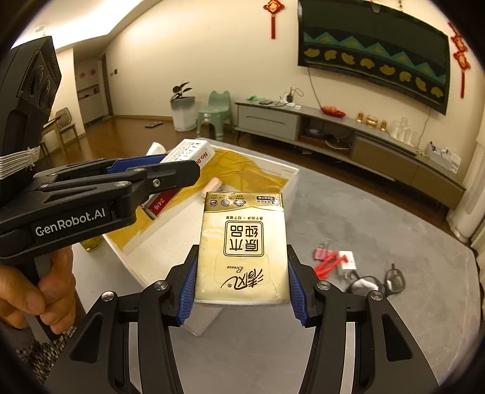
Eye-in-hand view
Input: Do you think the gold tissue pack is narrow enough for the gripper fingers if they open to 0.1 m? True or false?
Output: true
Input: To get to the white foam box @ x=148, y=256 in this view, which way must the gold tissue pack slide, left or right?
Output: left
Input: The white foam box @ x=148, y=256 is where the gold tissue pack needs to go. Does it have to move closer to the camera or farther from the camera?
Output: farther
